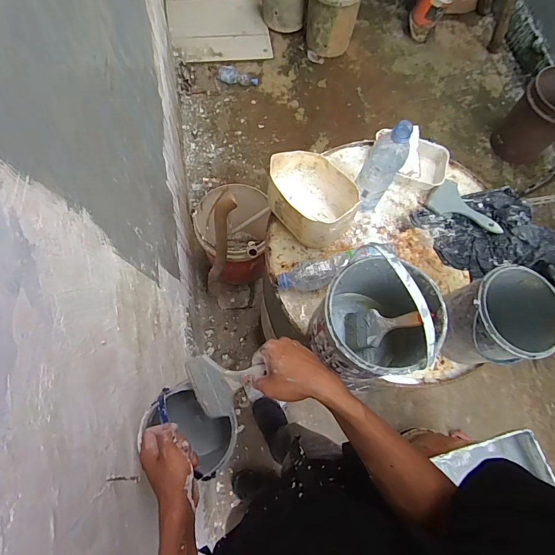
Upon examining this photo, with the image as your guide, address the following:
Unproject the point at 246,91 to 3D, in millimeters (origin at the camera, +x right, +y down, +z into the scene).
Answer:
(-190, -1144, 2198)

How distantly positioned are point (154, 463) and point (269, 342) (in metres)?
0.212

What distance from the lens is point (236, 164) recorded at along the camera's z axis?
6.583 ft

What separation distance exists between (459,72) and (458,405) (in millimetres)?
2103

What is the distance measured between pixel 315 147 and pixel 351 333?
5.350ft

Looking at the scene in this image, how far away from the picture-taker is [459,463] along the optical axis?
1059mm

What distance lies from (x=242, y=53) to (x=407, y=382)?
2.317 m

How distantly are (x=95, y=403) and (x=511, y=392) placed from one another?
1855 millimetres

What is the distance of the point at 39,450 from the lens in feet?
1.108

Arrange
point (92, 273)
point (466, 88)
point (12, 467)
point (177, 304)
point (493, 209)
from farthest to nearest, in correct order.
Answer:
1. point (466, 88)
2. point (177, 304)
3. point (493, 209)
4. point (92, 273)
5. point (12, 467)

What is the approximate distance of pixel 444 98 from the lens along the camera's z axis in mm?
2284

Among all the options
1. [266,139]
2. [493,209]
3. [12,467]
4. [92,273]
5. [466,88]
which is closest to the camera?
[12,467]

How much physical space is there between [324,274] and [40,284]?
474 mm

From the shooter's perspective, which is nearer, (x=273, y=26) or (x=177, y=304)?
(x=177, y=304)

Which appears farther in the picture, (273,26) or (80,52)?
(273,26)

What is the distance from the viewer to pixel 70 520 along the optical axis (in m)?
0.375

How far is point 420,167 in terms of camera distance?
898 millimetres

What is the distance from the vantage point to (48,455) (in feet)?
1.151

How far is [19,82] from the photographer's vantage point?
393mm

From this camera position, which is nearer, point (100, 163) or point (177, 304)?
point (100, 163)

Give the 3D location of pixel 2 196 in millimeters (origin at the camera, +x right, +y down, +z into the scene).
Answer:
(-258, -76, 336)

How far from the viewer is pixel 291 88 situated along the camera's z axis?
220.3 cm

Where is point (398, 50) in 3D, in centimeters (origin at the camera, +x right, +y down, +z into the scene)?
(81.7, -153.1, 241.6)
